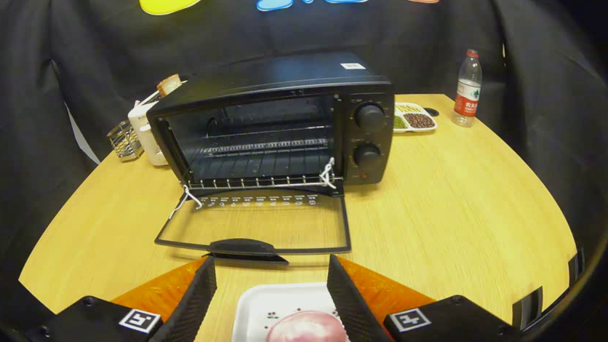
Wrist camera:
Find the depth of the spot at pixel 406,303.
It's 3.3 inches away.

From the camera, how far is the white tray at 248,335?
Its depth is about 7.8 inches.

Depth to the oven at 270,124, please.
It's roughly 20.1 inches from the lens.

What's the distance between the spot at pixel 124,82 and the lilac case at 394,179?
This photo doesn't show any lilac case.

I'd like the distance from the camera to the spot at pixel 187,105.
That's 10.8 inches.

Give a pixel on a rack, and its distance along the optical axis in inches.
262,182, 14.0 inches

